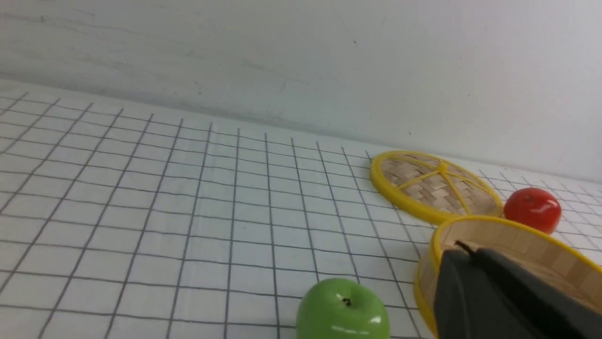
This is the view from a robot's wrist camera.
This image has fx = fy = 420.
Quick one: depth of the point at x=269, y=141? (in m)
Roughly 0.733m from the viewpoint.
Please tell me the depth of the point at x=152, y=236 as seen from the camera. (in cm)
Close to 45.6cm.
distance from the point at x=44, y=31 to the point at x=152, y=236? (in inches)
~17.4in
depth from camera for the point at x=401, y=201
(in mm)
Maybe 635mm.
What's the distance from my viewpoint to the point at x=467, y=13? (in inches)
Roughly 28.7in from the viewpoint.
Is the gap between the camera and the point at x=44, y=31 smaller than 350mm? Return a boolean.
false
